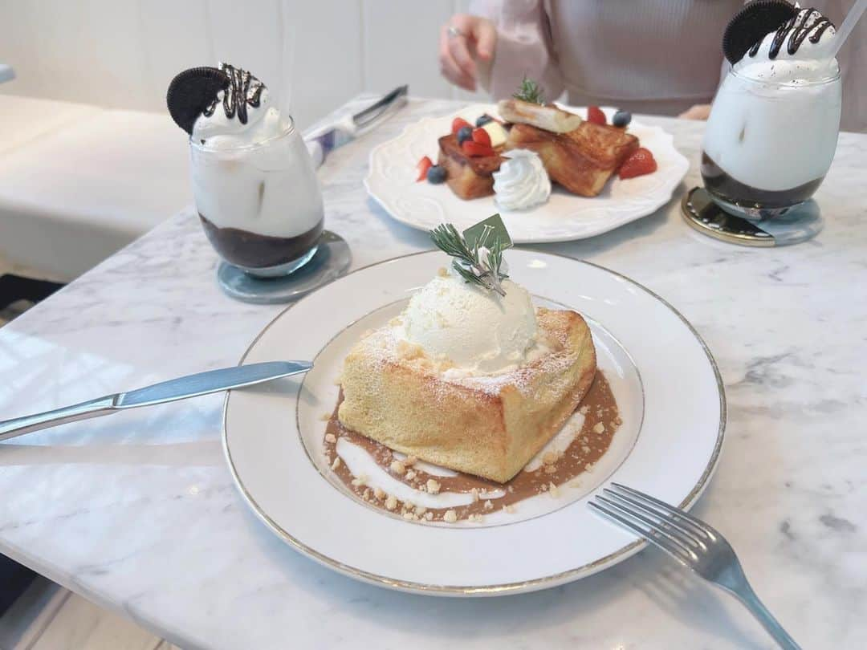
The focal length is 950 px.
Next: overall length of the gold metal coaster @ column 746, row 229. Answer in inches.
about 4 inches
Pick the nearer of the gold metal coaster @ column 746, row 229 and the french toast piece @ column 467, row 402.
the french toast piece
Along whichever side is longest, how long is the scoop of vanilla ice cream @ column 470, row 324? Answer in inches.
about 3 inches
